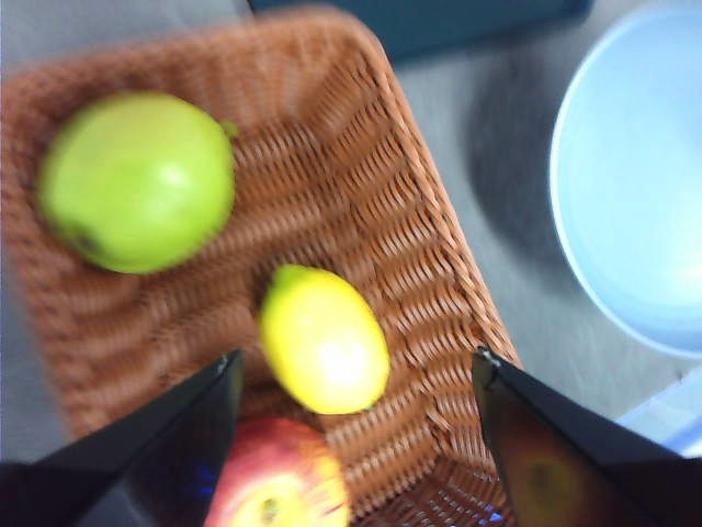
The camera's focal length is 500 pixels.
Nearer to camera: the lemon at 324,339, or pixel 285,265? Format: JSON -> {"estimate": "lemon at 324,339"}
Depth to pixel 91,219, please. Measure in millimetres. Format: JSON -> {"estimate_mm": 207}
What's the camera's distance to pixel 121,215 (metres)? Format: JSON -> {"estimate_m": 0.207}
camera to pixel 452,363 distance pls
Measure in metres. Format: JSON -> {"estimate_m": 0.276}
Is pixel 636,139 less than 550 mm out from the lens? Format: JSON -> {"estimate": true}
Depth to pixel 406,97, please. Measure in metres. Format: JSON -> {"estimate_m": 0.345}
